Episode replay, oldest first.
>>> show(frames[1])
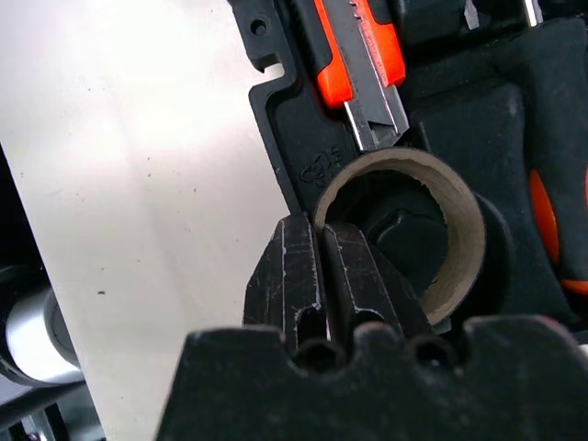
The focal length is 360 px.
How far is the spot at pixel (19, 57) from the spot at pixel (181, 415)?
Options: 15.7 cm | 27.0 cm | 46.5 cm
15.7 cm
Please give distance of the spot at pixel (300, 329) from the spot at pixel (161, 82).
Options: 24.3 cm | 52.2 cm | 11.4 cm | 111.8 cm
11.4 cm
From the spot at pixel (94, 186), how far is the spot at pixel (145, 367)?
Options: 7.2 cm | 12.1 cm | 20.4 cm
7.2 cm
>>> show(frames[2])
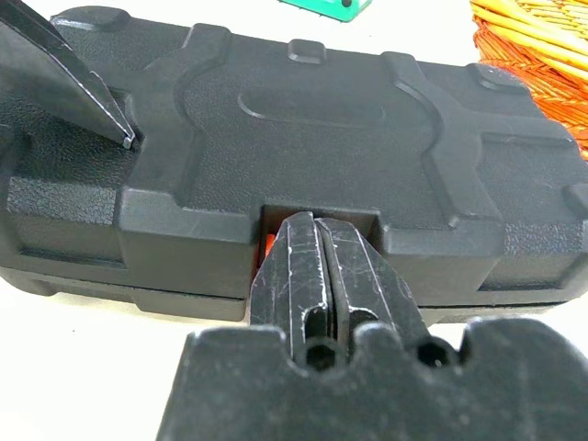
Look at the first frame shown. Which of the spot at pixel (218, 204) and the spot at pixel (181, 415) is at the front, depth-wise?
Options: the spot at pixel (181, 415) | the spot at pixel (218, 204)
the spot at pixel (181, 415)
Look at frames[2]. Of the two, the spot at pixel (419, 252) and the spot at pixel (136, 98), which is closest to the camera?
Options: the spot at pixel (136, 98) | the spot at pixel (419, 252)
the spot at pixel (419, 252)
